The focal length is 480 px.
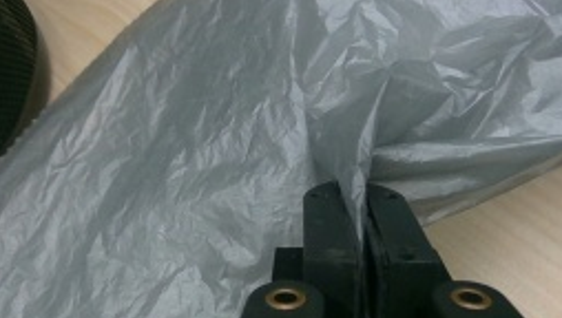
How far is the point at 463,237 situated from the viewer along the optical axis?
0.669 feet

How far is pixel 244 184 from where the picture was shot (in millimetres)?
139

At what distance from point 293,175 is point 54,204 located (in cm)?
8.1

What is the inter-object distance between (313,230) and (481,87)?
61 millimetres

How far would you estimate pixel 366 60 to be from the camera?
0.12 m

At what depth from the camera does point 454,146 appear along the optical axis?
0.12 m

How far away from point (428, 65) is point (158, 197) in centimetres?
9.0

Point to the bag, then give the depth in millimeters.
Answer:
(169, 146), 160 millimeters

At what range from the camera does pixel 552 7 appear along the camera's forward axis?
125 mm

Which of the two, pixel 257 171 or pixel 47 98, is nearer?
pixel 257 171

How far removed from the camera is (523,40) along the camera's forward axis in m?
0.12

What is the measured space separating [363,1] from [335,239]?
7.8cm

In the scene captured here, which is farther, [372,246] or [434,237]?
[434,237]

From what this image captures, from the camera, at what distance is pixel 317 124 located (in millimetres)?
125

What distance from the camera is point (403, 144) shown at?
0.389ft

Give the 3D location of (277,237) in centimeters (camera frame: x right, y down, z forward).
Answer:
(-0.1, 2.1, 12.6)

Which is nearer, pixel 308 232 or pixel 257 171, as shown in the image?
pixel 308 232

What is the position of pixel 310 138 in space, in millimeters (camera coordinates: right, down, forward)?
(8, -5, 126)
